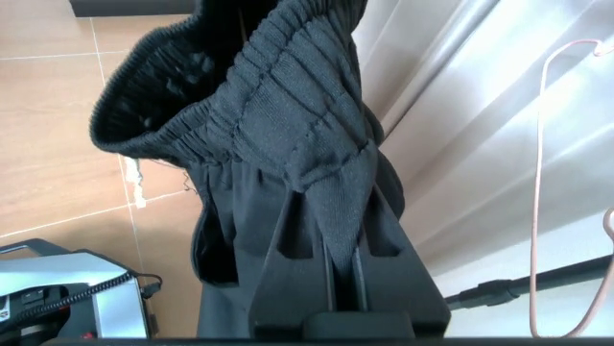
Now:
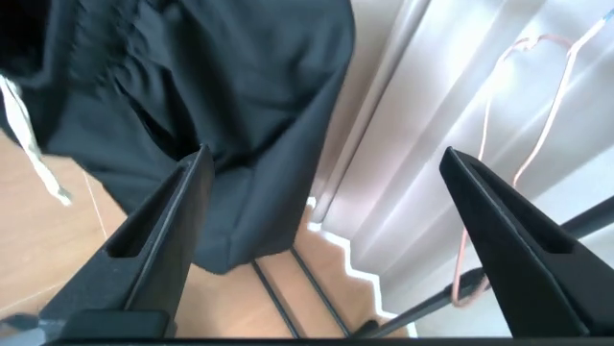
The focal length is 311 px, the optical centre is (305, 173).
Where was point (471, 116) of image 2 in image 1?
[514, 128]
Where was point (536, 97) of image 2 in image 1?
[591, 121]
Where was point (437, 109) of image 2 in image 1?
[479, 114]
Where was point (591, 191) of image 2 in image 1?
out of view
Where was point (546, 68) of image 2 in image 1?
[610, 92]
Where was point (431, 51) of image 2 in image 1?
[487, 54]
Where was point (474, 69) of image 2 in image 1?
[529, 80]
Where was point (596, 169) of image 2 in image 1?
out of view
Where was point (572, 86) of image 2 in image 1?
out of view
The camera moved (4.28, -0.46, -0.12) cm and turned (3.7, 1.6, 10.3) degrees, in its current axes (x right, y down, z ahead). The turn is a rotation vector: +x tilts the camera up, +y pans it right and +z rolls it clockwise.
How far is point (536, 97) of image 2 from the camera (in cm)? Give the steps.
In image 1: (591, 121)
Lens distortion: small
Without the rotation = (591, 121) rotated by (-3.7, -1.6, -10.3) degrees = (560, 95)
Parallax in x = 560 - 536 = 24 px
Pixels from centre = 560 - 305 = 255 px
Depth = (focal length * move right - pixels from centre * move ahead) / parallax = (311 * 4.28 - 255 * (-0.12)) / 24 = (1331.08 - (-30.6)) / 24 = 1361.68 / 24 = 56.7 cm
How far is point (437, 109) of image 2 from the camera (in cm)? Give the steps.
In image 1: (479, 114)
Lens distortion: small
Without the rotation = (479, 114) rotated by (-3.7, -1.6, -10.3) degrees = (455, 107)
Parallax in x = 455 - 437 = 18 px
Pixels from centre = 455 - 305 = 150 px
Depth = (focal length * move right - pixels from centre * move ahead) / parallax = (311 * 4.28 - 150 * (-0.12)) / 18 = (1331.08 - (-18)) / 18 = 1349.08 / 18 = 74.9 cm
